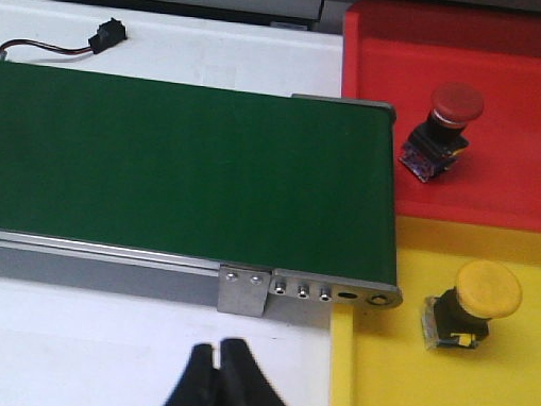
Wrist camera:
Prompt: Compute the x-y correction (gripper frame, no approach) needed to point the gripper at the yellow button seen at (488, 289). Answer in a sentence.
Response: It's 0.16 metres right and 0.07 metres down in the gripper's frame.

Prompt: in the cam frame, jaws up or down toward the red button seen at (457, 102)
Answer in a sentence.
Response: Go up to aim at the red button seen at (457, 102).

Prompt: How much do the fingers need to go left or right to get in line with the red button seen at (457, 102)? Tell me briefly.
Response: It's 0.18 metres right.

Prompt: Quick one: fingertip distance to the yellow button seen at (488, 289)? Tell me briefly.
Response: The gap is 0.25 metres.

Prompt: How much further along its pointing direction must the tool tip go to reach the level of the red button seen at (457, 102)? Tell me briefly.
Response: Estimated 0.30 metres.

